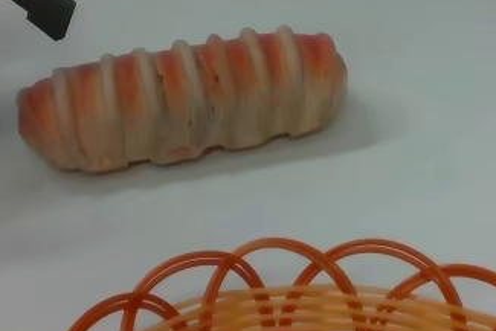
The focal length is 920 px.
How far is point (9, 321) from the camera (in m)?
0.32
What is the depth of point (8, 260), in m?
0.35
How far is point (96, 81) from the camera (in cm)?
38.5
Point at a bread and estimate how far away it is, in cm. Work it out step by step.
Position in the image: (185, 99)
Edges: (20, 133), (346, 69)
Span in the image = sqrt((346 - 20)^2 + (133 - 69)^2) = 332 px
Actual span ≈ 14.5 cm
Depth = focal length * actual span / span in the image = 920 * 14.5 / 332 = 40.2 cm
